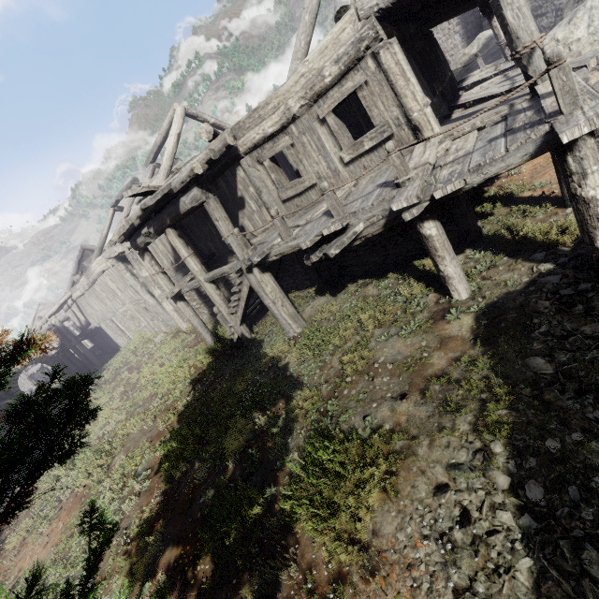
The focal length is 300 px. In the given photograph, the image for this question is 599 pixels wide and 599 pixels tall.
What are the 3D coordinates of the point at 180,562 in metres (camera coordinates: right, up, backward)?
(-2.10, -4.62, -5.27)

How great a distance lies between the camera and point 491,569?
9.96 feet

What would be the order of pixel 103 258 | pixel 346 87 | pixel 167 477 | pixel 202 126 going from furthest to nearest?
1. pixel 103 258
2. pixel 202 126
3. pixel 167 477
4. pixel 346 87

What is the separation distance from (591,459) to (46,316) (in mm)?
28530

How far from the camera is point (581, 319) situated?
441 centimetres

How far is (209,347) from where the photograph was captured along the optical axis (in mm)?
13141

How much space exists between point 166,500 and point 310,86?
33.8 ft

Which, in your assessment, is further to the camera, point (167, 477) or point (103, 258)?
point (103, 258)

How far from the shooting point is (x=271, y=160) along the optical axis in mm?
9000

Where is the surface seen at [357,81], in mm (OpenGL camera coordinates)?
(1293, 4811, -6621)

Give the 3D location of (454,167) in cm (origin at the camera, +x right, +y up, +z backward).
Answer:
(271, 231, -523)

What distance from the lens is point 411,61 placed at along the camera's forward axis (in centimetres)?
807

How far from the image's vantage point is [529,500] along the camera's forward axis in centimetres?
326

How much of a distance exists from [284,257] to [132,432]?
28.0 ft

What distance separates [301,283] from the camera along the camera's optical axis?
11.0 metres

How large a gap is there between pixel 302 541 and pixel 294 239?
570 centimetres

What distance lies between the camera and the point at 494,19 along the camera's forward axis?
11.0 m

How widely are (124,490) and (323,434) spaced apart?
6634 mm

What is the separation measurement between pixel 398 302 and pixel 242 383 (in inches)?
194

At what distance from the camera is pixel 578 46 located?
398 inches

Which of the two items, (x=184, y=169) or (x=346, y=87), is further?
(x=184, y=169)

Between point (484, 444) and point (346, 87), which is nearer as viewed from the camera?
point (484, 444)

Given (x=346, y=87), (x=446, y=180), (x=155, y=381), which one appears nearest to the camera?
(x=446, y=180)
